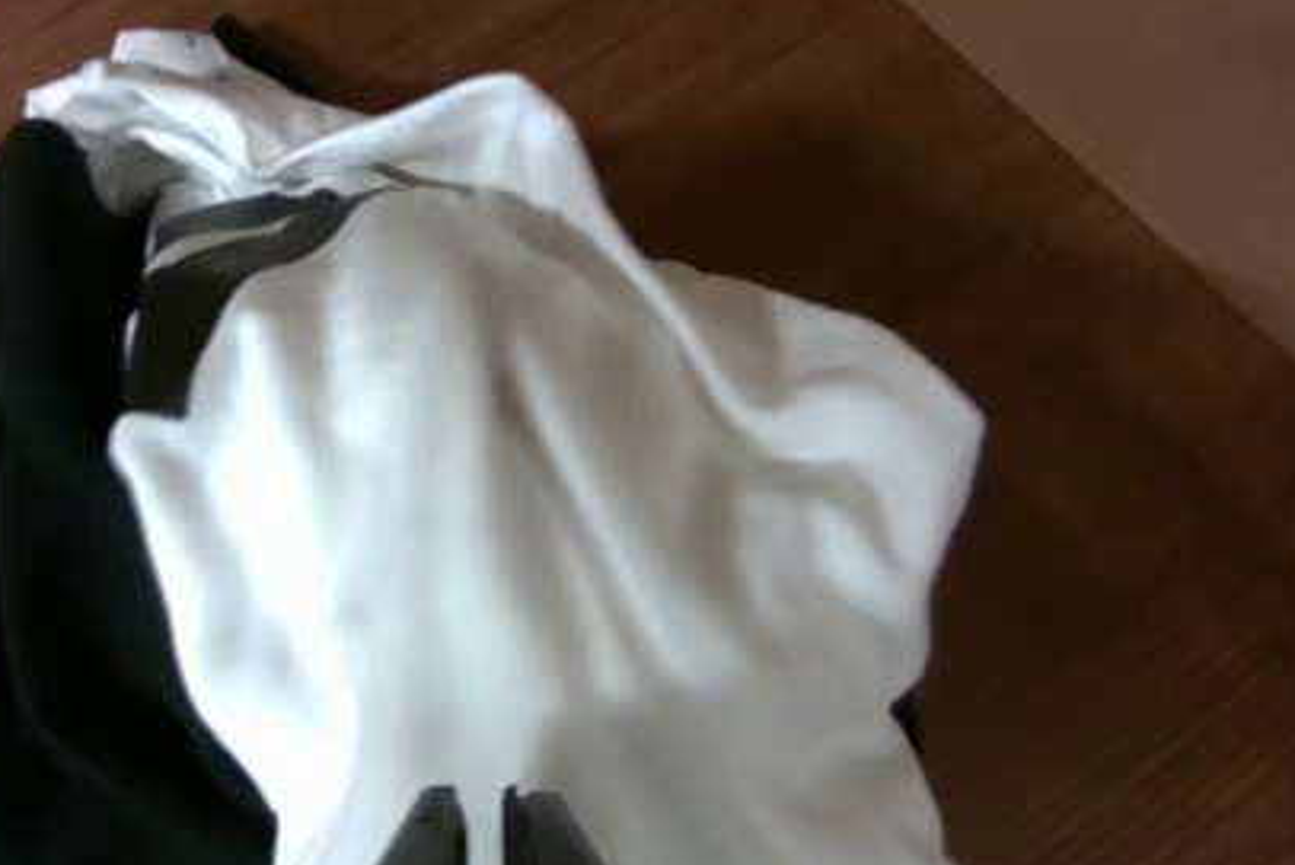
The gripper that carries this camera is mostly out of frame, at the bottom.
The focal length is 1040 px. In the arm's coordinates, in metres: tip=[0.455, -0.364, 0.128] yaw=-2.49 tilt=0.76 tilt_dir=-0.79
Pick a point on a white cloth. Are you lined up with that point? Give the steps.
White cloth: pixel (550, 489)
Going straight down, the gripper lands at: (582, 821)
Error right in the image ≈ 0.002 m
Error up in the image ≈ 0.047 m
Image right, in the arm's axes = (cos(yaw), sin(yaw)) = (cos(-2.49), sin(-2.49)) = (-0.795, -0.606)
Image up, in the arm's axes = (-sin(yaw), cos(yaw)) = (0.606, -0.795)
Move = error right · image right + error up · image up = 0.002 · (-0.795, -0.606) + 0.047 · (0.606, -0.795) = (0.027, -0.039) m
Target = tip + move = (0.455, -0.364) + (0.027, -0.039) = (0.482, -0.403) m
Length of the move = √(0.027² + (-0.039)²) = 0.047 m
Lined up (within 0.02 m)? 0.047 ≥ 0.02, so no
